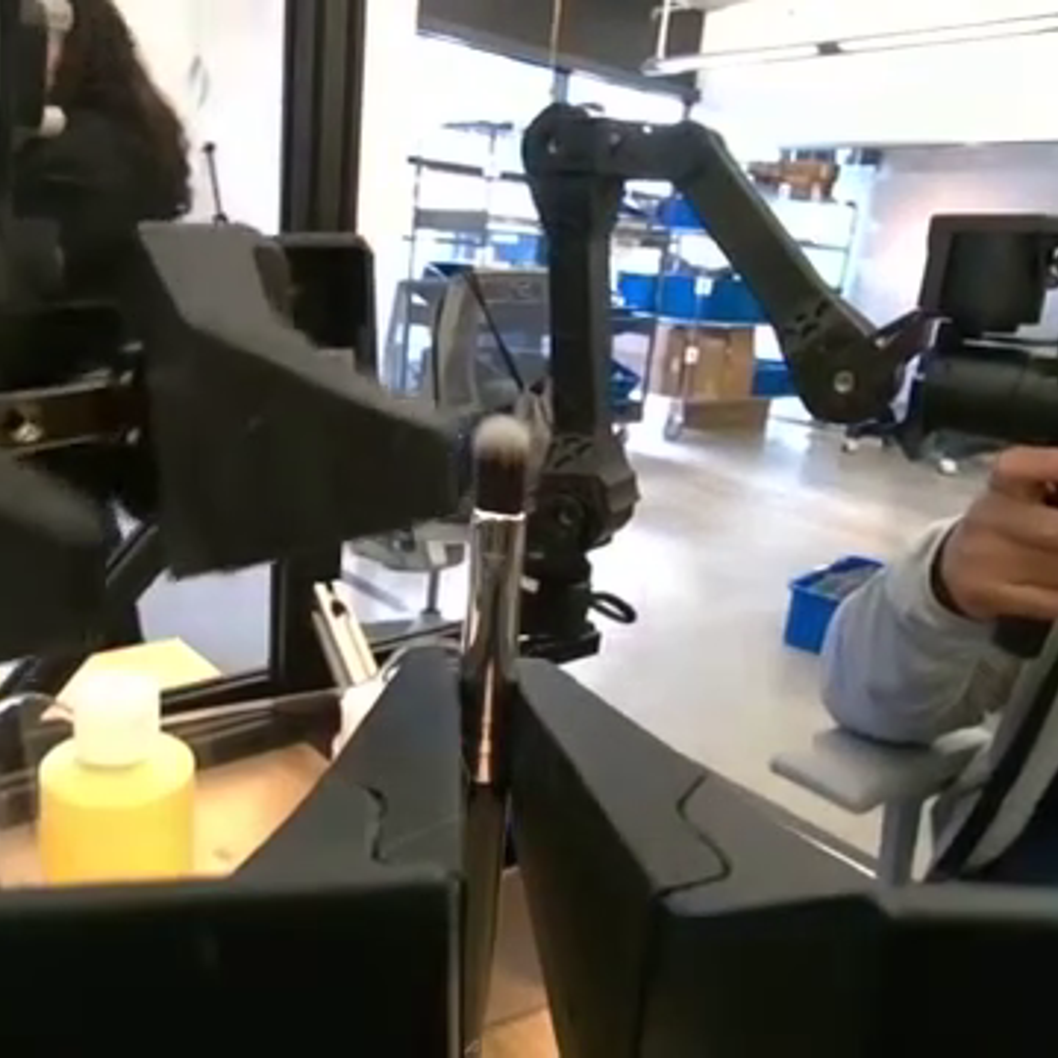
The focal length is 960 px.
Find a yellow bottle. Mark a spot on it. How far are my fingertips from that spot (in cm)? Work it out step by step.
Where the fingertips would meet: pixel (506, 704), depth ≈ 11.0 cm
Yellow bottle: pixel (121, 768), depth ≈ 30.4 cm
Ahead = object depth - fingertip depth = 30.4 - 11.0 = 19.4 cm
Right of the fingertips ≈ -10.5 cm
Down from the fingertips ≈ 5.5 cm
Distance = sqrt(ahead^2 + right^2 + down^2) = sqrt(19.4^2 + (-10.5)^2 + 5.5^2) = 22.7 cm
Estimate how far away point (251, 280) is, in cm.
16.1
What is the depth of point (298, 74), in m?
0.495
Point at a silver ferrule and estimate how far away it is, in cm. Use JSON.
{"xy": [492, 630], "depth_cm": 9.9}
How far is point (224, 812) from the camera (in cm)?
52.8
